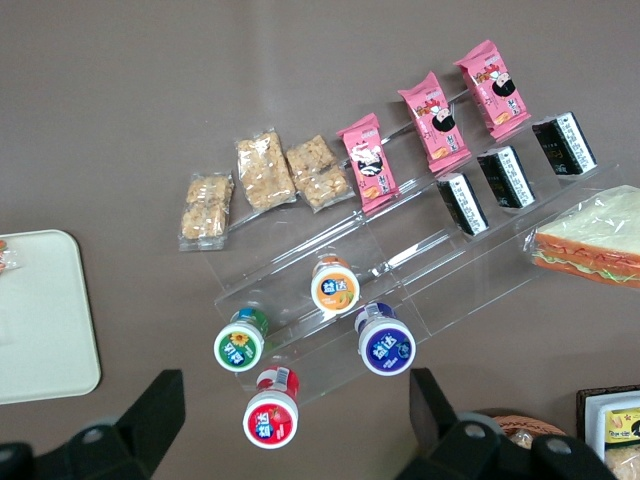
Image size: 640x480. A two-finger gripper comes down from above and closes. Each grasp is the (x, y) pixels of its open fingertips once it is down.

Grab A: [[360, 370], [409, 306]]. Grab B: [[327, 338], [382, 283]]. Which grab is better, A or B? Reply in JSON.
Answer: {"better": "A", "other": "misses"}

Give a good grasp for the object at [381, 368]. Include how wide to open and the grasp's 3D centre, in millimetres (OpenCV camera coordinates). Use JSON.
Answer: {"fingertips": [[350, 352], [415, 322]], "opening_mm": 76, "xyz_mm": [62, 103, 410]}

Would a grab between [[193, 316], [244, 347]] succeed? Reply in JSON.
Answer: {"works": false, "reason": "finger_hits_object"}

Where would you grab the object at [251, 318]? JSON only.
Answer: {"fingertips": [[215, 325], [270, 353]]}

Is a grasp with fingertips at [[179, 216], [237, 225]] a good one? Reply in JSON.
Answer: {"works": true}

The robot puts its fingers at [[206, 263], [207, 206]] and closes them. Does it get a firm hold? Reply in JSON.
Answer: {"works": false, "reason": "slips"}

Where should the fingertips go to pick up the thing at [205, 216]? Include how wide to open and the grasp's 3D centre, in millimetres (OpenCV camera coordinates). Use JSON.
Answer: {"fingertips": [[180, 210], [236, 214]], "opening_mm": 83, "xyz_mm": [-172, -42, 574]}

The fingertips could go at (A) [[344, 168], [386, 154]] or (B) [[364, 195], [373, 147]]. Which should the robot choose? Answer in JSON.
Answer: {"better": "A", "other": "too_narrow"}

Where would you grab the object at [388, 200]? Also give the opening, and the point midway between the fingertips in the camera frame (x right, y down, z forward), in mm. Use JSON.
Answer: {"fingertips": [[345, 176], [389, 159]], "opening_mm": 68, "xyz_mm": [62, -104, 553]}

